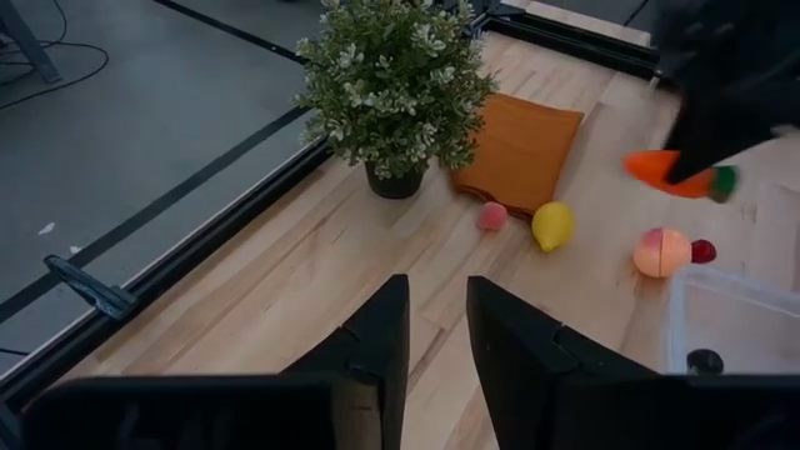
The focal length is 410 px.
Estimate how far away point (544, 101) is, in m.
0.63
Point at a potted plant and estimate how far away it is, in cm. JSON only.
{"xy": [398, 89], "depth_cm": 34.4}
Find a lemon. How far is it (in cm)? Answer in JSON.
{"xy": [554, 220], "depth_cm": 42.4}
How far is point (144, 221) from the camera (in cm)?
157.8
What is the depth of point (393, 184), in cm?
46.2
